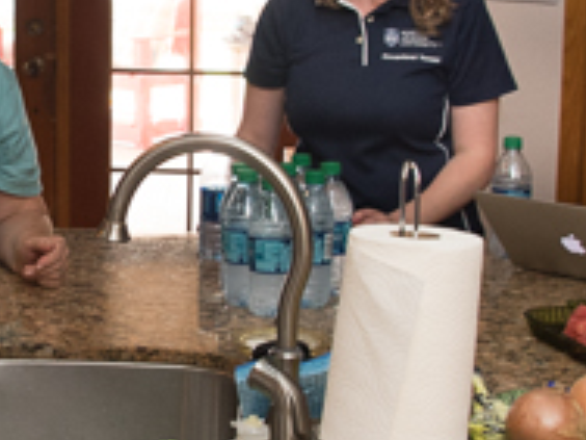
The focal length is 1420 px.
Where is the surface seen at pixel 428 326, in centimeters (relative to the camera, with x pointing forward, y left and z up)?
(118, -11, -9)

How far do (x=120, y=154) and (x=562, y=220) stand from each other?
2.86 meters

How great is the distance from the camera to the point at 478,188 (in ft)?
8.75

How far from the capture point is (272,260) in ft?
6.68

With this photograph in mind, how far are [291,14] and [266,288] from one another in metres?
0.77

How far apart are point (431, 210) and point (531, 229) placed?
27 centimetres

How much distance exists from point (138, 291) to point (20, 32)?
9.13ft

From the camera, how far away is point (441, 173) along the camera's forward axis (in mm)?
2613

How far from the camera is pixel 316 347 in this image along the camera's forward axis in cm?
168

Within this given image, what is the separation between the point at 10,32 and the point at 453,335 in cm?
390

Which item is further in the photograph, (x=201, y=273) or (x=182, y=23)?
(x=182, y=23)

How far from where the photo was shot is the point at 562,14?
366 cm

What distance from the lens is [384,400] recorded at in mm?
1198

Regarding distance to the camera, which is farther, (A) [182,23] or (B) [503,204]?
(A) [182,23]

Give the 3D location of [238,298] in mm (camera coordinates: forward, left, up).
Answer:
(2162, 84, -117)

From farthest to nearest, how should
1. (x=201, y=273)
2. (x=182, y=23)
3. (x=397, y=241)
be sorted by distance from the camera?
(x=182, y=23) > (x=201, y=273) > (x=397, y=241)

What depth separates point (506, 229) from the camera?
2391 mm

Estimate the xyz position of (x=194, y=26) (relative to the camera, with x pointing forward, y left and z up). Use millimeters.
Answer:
(4871, 339, 665)

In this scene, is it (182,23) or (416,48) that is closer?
(416,48)

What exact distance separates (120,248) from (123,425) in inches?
25.0

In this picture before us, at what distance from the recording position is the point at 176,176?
5.04 metres

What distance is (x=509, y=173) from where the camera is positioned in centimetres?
292

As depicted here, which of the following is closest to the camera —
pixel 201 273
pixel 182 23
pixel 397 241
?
pixel 397 241
